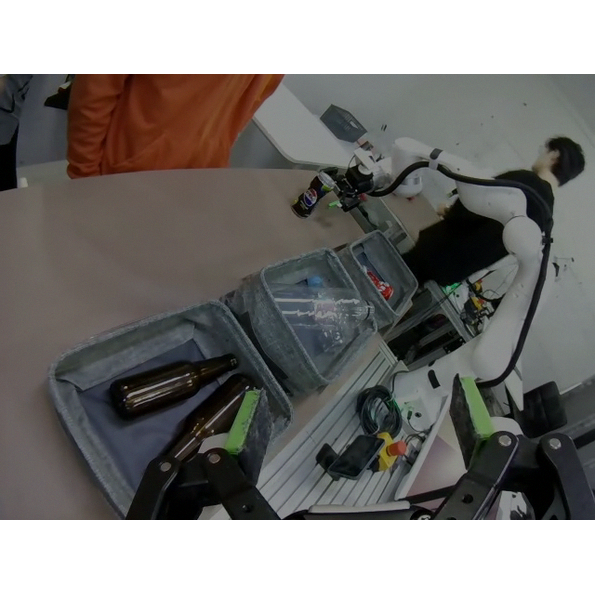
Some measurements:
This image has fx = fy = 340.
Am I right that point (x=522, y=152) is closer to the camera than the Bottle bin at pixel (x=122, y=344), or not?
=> no
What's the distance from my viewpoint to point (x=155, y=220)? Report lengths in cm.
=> around 59.3 centimeters
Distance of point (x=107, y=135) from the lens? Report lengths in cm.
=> around 60.2 centimeters
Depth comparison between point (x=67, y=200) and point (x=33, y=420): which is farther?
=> point (x=67, y=200)
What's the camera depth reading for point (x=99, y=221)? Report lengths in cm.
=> around 50.5 centimeters
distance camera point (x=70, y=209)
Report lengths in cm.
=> around 47.0 centimeters
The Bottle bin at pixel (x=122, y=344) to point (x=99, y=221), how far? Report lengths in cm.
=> around 24.9 centimeters
